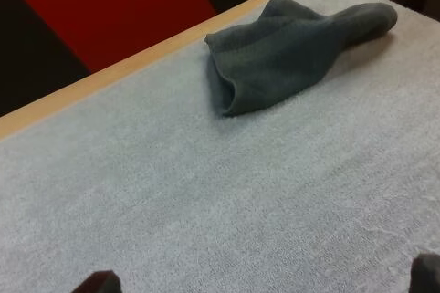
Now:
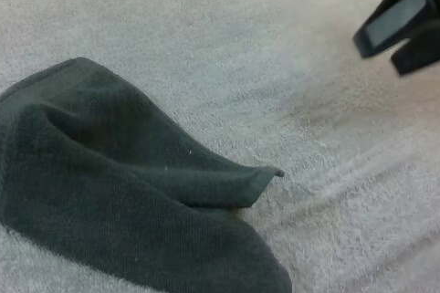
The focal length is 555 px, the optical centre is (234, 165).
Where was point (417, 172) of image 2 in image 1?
out of view
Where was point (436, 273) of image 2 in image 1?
out of view
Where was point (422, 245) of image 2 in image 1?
out of view
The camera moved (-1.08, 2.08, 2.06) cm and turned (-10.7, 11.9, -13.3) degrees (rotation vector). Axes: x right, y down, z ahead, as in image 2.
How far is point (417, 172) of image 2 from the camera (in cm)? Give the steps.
In image 1: out of view, so can't triangulate
Depth by eye ≈ 49.8 cm
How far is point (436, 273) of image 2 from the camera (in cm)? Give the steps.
In image 1: out of view, so can't triangulate
Depth by eye ≈ 44.0 cm
